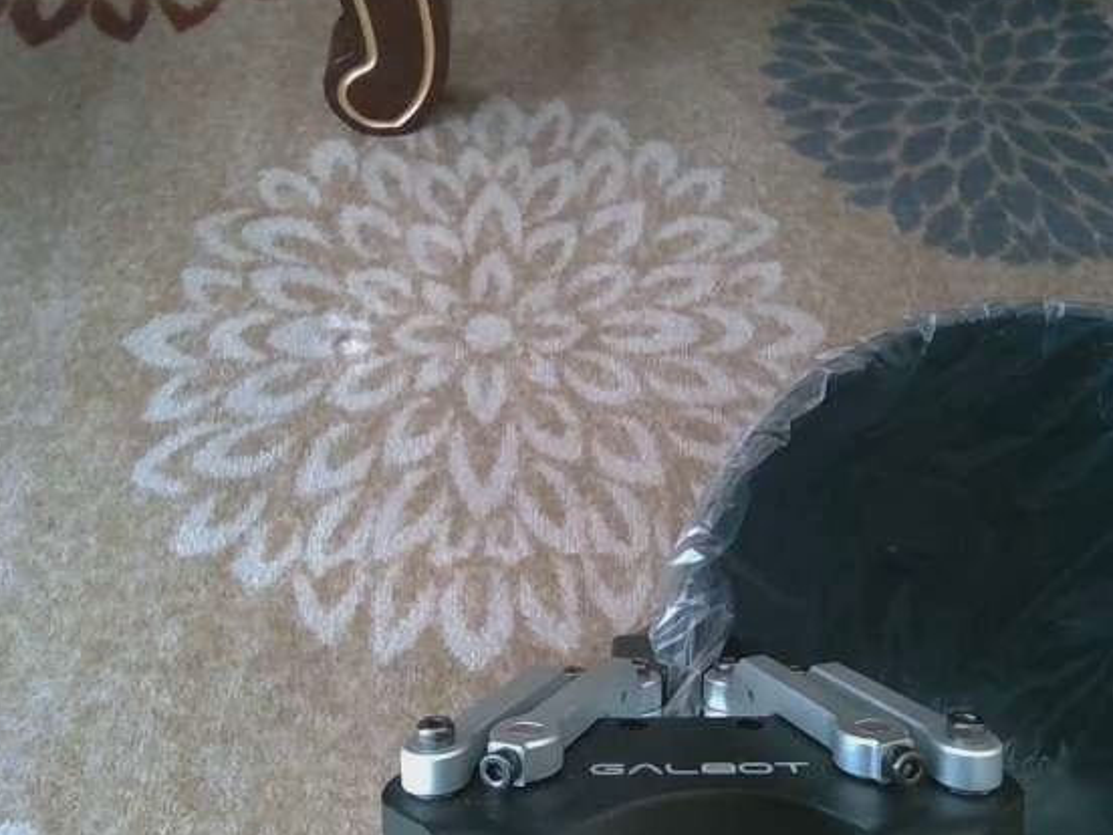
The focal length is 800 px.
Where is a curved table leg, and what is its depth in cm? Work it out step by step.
Pixel: (390, 51)
Opposite edges: (331, 53), (448, 53)
Apparent size = 448 - 331 = 117 px
Real size: about 8.7 cm
Distance = focal length * real size / apparent size = 800 * 8.7 / 117 = 59.5 cm
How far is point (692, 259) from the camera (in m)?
0.57
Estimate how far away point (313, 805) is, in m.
0.40
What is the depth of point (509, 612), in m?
0.45
